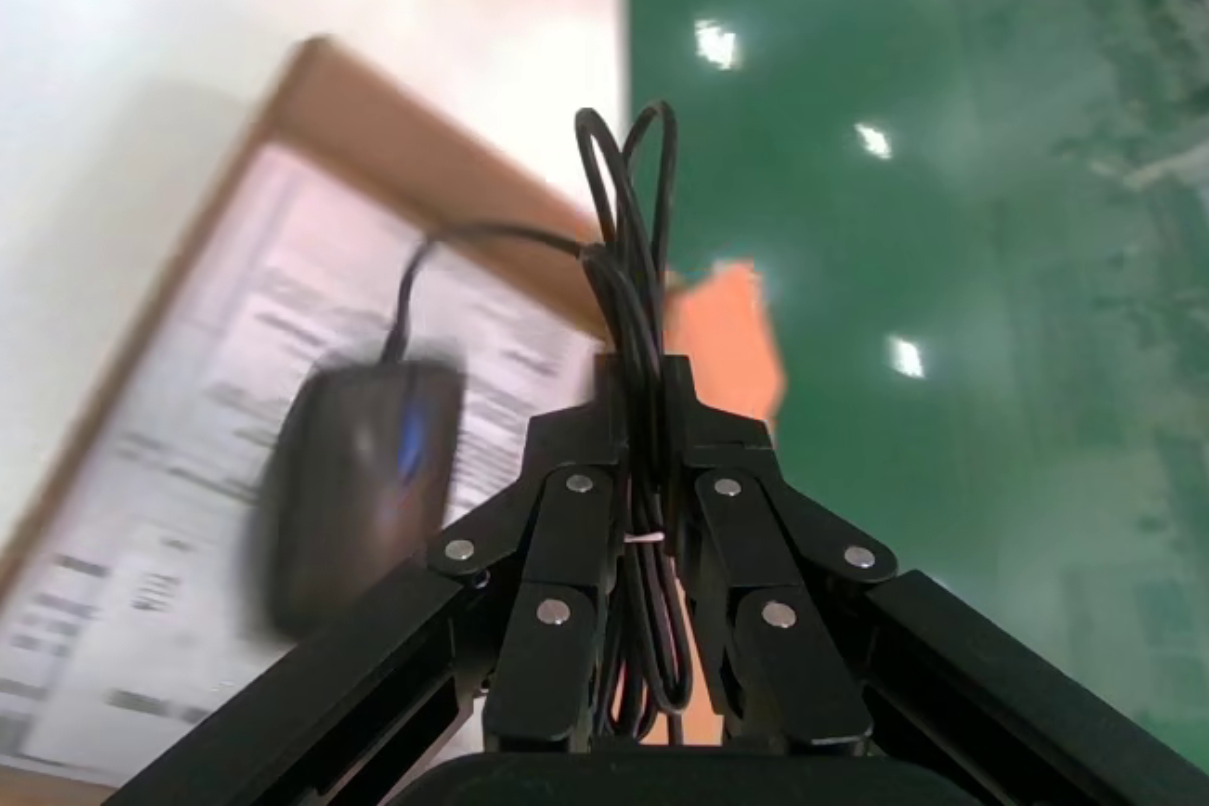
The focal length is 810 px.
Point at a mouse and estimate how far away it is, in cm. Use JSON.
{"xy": [359, 483], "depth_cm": 25.6}
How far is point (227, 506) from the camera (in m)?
0.260
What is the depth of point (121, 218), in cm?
26.7
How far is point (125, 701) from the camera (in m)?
0.230
